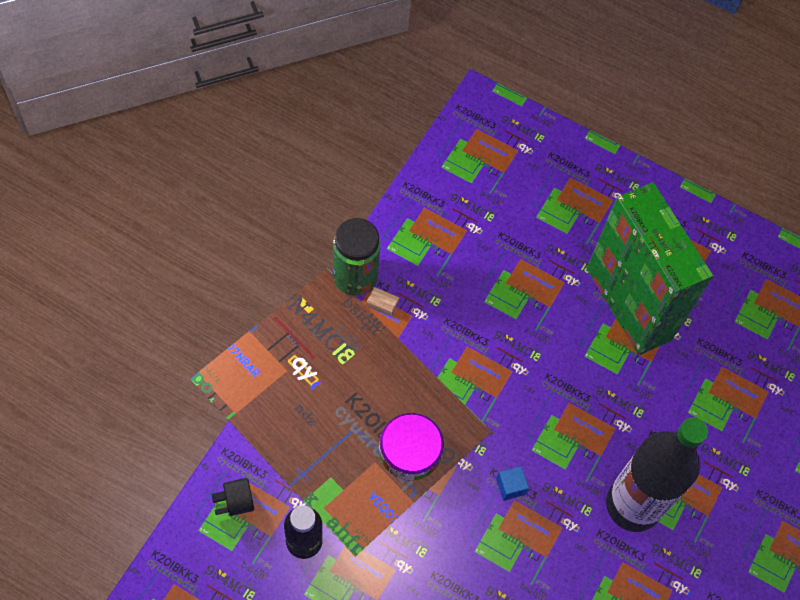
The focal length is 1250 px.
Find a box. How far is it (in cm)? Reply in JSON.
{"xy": [647, 268], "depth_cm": 161.9}
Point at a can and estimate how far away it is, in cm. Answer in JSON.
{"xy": [411, 446], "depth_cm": 164.6}
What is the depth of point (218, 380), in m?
1.708
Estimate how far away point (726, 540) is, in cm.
165.3
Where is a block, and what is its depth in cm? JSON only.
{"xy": [382, 301], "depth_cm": 175.2}
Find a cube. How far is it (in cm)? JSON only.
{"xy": [512, 483], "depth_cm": 163.7}
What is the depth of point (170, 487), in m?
2.329
